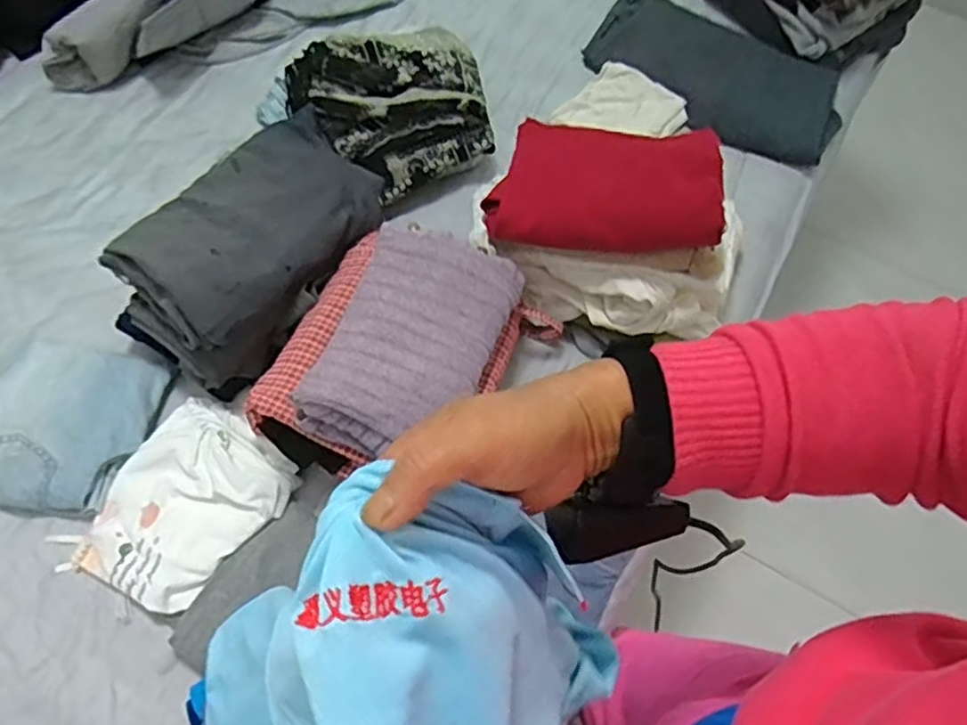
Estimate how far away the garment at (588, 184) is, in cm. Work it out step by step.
Endpoints: (480, 201), (725, 217)
True size: about 26.1 cm
Size in pixels = sqrt((725 - 480)^2 + (217 - 201)^2) = 246 px
Focal length: about 700 px
Distance from the camera = focal length * true size / size in pixels = 700 * 26.1 / 246 = 74.3 cm
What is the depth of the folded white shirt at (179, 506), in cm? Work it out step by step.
Endpoints: (244, 416), (93, 576)
True size: about 22.2 cm
Size in pixels = sqrt((244 - 93)^2 + (576 - 416)^2) = 220 px
Distance from the camera = focal length * true size / size in pixels = 700 * 22.2 / 220 = 70.6 cm
